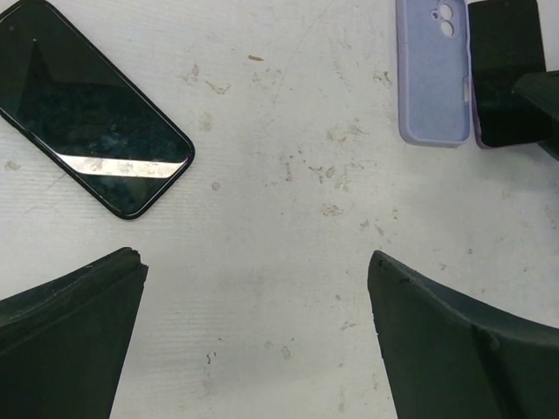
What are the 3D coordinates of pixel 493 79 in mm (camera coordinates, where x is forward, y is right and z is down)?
(385, 214, -130)

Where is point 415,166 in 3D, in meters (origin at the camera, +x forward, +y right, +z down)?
(0.359, 0.127, -0.040)

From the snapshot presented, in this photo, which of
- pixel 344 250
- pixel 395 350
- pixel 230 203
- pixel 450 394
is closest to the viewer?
pixel 450 394

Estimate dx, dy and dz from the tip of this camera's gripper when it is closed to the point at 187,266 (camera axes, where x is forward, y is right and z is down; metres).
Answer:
(0.131, -0.058, 0.024)

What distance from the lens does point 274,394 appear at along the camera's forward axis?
299 mm

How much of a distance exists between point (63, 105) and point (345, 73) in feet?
0.746

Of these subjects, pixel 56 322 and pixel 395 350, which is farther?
pixel 395 350

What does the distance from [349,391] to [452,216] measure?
0.621 ft

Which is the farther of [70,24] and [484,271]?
[484,271]

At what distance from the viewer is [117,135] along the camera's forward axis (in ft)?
0.844

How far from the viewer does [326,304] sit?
31.9cm

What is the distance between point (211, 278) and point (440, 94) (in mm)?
276

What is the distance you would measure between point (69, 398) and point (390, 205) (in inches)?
11.86

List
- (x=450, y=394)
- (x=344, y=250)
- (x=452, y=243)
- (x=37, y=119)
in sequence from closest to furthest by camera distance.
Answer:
(x=450, y=394)
(x=37, y=119)
(x=344, y=250)
(x=452, y=243)

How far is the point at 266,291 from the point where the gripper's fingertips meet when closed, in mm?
159

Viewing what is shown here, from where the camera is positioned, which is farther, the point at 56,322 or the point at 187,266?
the point at 187,266

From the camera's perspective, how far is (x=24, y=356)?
76 millimetres

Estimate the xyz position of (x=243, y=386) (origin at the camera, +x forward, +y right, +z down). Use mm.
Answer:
(290, -28, 137)

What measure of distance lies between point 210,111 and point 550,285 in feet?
1.313

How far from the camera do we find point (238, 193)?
11.69 inches

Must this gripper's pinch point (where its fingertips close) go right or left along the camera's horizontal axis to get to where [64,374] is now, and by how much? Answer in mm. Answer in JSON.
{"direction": "left", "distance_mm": 43}

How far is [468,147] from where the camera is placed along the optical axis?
0.384m

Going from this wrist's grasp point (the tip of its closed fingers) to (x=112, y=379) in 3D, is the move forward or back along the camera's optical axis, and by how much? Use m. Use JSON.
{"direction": "back", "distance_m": 0.030}

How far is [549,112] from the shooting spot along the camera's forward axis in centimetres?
30.4

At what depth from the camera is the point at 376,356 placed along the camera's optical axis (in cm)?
33.3

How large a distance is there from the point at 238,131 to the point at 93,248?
0.138 m

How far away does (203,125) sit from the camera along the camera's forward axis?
29.0 centimetres
